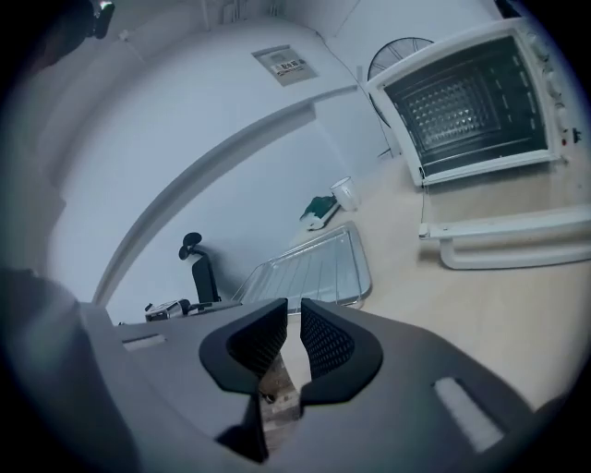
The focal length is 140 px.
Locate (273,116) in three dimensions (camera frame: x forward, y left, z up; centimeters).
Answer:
(92.5, 18.2, 92.0)

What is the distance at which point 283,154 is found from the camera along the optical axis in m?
1.088

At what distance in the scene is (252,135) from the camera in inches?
38.94

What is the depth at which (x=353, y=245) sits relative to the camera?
255 millimetres

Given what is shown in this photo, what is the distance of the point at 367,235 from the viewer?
28.0 cm

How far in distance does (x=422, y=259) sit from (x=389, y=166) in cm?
57.3

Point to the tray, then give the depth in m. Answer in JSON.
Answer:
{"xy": [314, 271], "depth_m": 0.296}

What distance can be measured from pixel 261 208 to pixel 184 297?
1133mm

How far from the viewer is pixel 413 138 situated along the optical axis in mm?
216

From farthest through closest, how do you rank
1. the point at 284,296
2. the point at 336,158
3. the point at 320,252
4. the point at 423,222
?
the point at 336,158
the point at 320,252
the point at 284,296
the point at 423,222

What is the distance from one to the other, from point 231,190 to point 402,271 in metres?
1.161

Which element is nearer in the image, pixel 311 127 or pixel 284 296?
pixel 284 296

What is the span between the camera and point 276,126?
1.028m

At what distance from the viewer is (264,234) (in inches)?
45.50

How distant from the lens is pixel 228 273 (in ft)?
3.713

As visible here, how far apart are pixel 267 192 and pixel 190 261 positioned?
894mm

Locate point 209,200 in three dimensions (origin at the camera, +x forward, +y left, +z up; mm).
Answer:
(999, 698, 256)

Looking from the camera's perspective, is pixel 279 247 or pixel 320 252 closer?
pixel 320 252
